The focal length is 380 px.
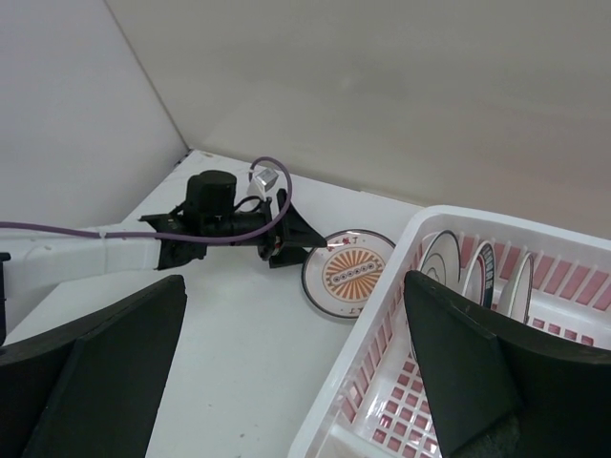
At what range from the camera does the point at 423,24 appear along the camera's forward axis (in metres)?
0.478

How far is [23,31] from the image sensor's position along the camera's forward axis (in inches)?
25.84

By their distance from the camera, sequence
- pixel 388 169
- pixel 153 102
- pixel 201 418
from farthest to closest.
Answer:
pixel 153 102 → pixel 388 169 → pixel 201 418

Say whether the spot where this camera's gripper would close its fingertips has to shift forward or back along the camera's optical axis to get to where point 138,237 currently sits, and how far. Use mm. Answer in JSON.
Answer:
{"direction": "forward", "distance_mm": 349}

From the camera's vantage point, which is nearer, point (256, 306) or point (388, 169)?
point (256, 306)

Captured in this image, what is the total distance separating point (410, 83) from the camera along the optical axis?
549 mm

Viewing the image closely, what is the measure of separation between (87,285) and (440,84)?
29.52 inches

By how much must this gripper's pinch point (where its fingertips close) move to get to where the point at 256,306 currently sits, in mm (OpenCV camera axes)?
(-83, 111, 505)

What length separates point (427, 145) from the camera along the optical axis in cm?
62.0

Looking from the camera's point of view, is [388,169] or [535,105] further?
[388,169]

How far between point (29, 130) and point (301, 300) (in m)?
0.607

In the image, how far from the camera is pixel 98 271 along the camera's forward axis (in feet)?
1.545

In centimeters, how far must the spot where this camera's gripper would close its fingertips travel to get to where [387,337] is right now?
40.4

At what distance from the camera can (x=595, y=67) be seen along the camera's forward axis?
0.420 meters

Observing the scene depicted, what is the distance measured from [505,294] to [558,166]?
0.250 meters

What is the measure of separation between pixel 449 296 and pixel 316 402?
0.330 meters

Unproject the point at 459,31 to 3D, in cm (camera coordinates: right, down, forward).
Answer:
(18.8, -24.8, 46.1)

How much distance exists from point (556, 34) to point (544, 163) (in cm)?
18.4

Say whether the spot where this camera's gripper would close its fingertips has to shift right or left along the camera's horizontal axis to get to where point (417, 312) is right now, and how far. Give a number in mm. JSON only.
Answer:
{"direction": "right", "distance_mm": 43}

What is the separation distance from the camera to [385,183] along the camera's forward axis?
0.739 meters

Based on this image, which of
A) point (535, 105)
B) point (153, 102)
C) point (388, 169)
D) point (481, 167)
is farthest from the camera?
point (153, 102)

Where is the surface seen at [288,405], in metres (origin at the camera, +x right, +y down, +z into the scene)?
(-0.027, 0.250, 0.541)

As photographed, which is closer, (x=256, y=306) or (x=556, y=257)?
(x=556, y=257)

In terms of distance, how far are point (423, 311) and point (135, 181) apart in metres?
0.950

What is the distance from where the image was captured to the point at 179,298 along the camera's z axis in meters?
0.142

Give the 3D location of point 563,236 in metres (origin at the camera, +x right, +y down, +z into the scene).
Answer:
(0.315, 0.005, 0.458)

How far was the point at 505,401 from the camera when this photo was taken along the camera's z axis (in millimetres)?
72
